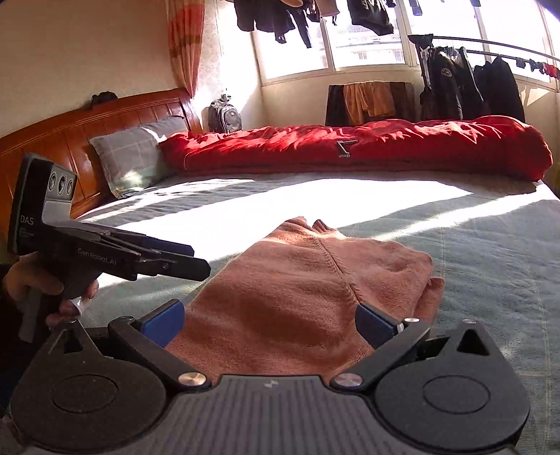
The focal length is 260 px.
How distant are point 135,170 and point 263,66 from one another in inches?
80.59

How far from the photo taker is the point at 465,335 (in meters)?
0.07

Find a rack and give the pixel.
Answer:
(493,42)

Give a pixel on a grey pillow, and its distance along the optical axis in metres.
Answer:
[134, 157], 1.207 metres

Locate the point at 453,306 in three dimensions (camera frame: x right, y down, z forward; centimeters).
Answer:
(20.1, 8.7, 24.9)

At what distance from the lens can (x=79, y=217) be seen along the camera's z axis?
0.98m

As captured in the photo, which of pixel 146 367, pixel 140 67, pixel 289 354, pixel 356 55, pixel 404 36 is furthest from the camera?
pixel 356 55

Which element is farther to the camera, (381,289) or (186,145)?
(186,145)

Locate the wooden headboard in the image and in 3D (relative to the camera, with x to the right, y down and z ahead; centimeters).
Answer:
(67, 132), at (-108.4, -51.1, 97.4)

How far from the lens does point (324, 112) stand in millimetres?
2385

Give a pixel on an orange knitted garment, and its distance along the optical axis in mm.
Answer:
[298, 289], 251 mm

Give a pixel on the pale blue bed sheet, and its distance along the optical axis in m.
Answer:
[494,264], 0.292 m

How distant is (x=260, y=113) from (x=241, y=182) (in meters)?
2.01

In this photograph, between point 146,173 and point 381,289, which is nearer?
point 381,289

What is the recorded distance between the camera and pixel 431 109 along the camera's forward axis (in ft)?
4.36

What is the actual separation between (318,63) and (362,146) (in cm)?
197.7

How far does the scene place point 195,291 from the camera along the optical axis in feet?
1.20

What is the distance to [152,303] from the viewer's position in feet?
1.14

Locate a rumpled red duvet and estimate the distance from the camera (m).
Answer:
[351,146], 0.863 m

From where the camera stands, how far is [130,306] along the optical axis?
1.142 feet

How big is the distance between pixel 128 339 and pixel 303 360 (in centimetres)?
15.5

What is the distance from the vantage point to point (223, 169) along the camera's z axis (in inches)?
44.86

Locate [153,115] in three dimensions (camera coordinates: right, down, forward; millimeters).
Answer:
(-794, -724, 1454)
